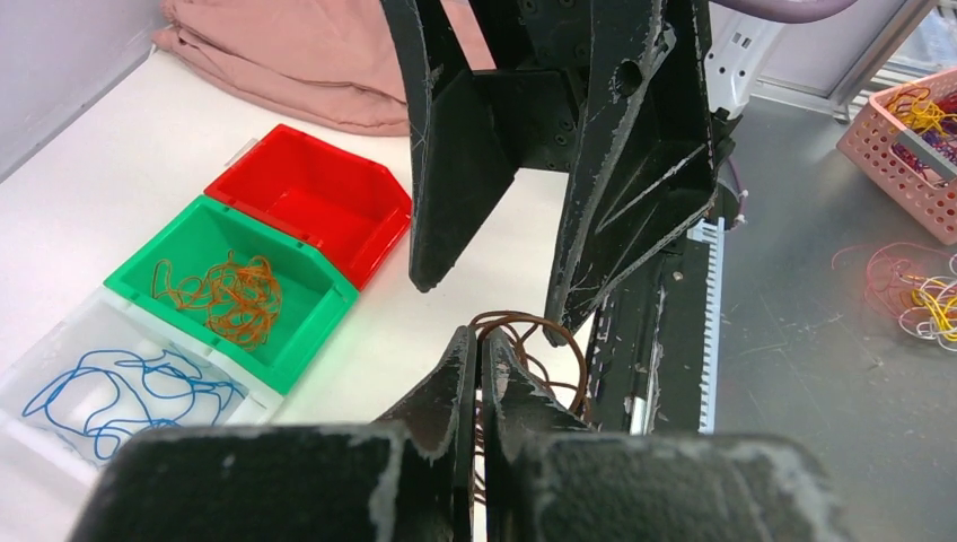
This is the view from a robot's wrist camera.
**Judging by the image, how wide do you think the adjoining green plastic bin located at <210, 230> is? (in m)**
0.120

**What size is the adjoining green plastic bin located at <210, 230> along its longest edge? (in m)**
0.183

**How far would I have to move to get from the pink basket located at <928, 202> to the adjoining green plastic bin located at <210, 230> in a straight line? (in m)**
0.849

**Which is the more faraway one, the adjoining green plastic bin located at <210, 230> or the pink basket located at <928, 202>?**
pink basket

